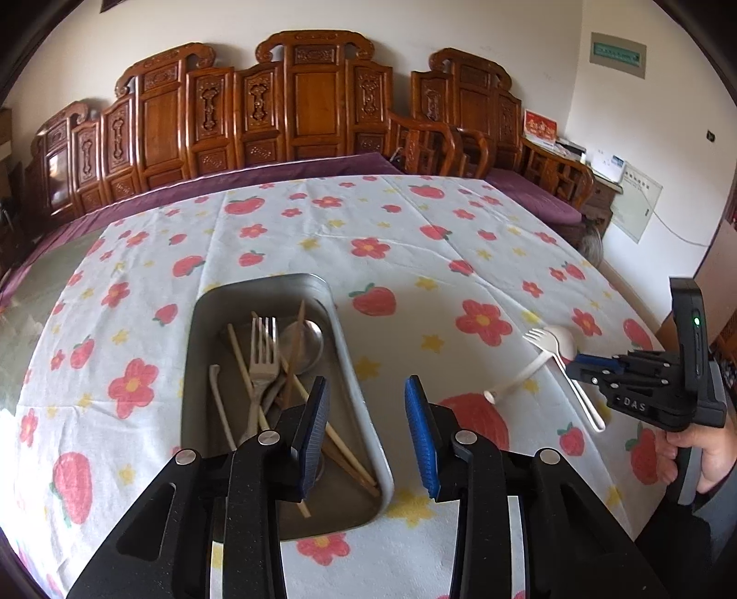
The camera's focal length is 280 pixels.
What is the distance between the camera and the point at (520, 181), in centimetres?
~110.9 cm

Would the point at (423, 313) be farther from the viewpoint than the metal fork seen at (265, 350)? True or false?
true

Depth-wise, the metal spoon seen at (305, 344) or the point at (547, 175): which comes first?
the metal spoon seen at (305, 344)

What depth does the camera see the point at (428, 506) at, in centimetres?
~16.6 cm

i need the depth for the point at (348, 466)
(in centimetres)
~18.2 cm

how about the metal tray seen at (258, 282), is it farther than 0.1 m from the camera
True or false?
true

